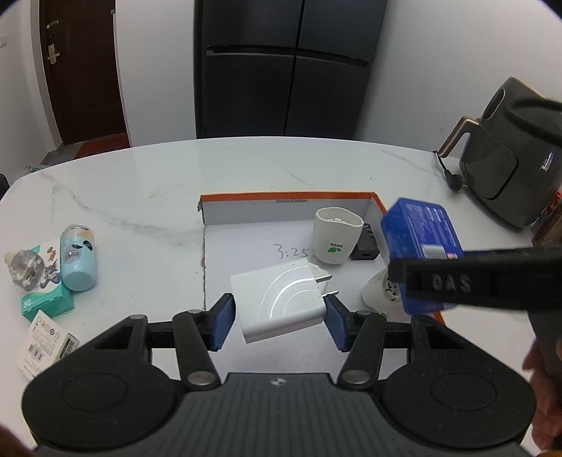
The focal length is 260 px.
9 cm — is the spot at pixel <429, 255> closer than that to the camera? True or false?
false
Checking: how far is the spot at pixel <431, 169> from my camera right now? [centimetres]
about 52.3 cm
Measure the spot at pixel <198, 386> to the spot at pixel <429, 255>, straight line. [centimetres]
about 16.5 cm
Distance between the spot at pixel <125, 135> and the spot at pixel <175, 124> please
[centimetres]
about 110.5 cm
I'd like to know which is nearer the camera: the spot at pixel <125, 135> or the spot at pixel <164, 300>.
the spot at pixel <164, 300>
Taking 200 cm as the threshold, is the spot at pixel <175, 124> beyond it from the camera? True or false?
false
Which is the closer of the two, the spot at pixel <198, 386> or the spot at pixel <110, 71>?
the spot at pixel <198, 386>
